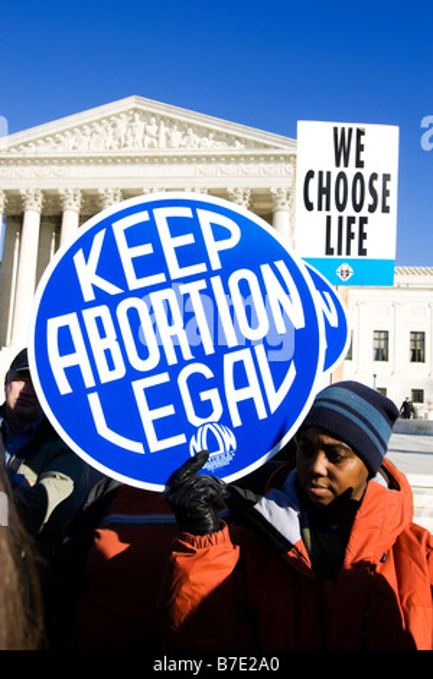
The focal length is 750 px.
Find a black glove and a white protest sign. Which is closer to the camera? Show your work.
Black glove: pixel (197, 497), depth ~ 164.4 cm
White protest sign: pixel (347, 201), depth ~ 301.7 cm
Depths: 164.4 < 301.7
Answer: black glove
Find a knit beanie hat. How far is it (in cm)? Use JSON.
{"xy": [355, 419], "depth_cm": 186.6}
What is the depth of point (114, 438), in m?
1.817
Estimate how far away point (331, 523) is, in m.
1.833
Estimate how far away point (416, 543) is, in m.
1.770
